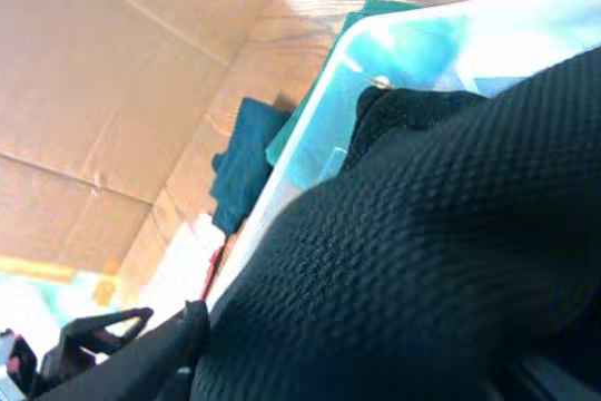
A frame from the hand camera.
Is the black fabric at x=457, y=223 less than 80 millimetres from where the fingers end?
Yes.
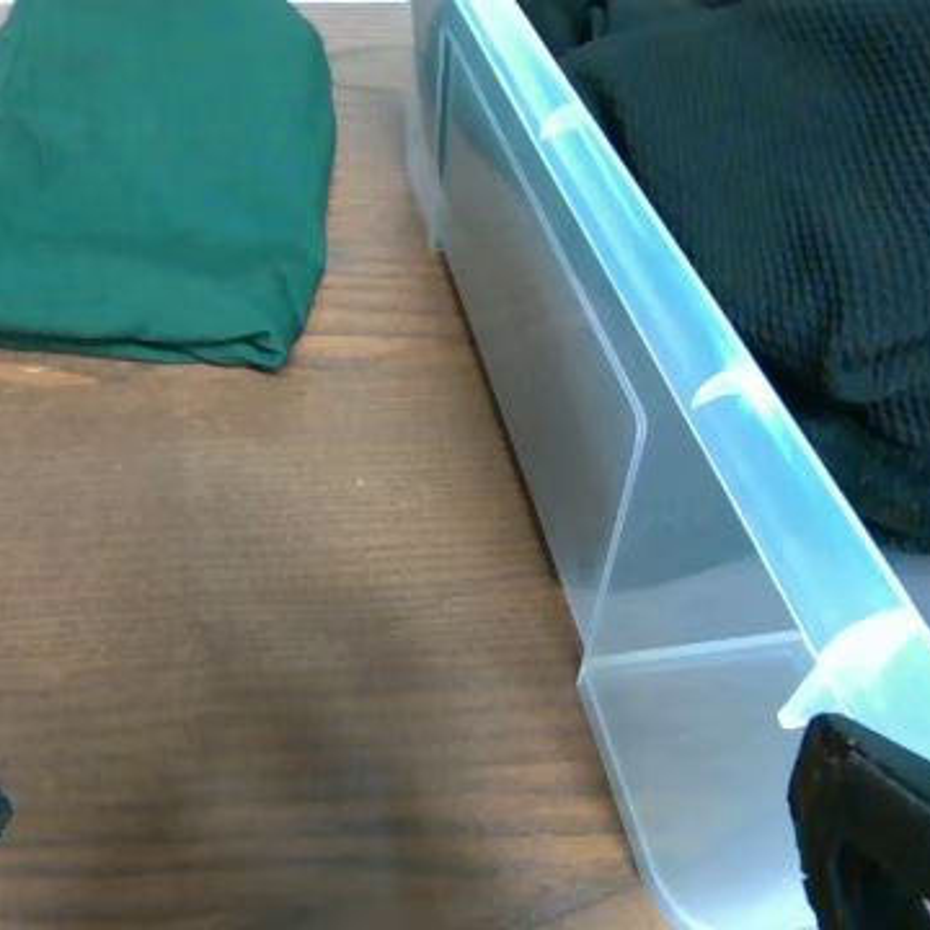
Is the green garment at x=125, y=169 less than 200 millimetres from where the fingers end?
No.
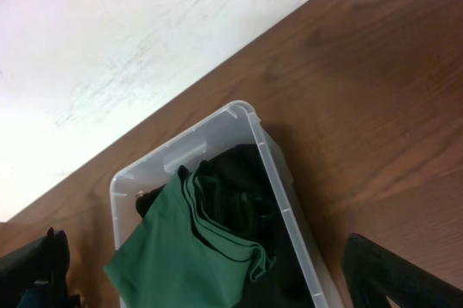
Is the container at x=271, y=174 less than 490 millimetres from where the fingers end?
Yes.
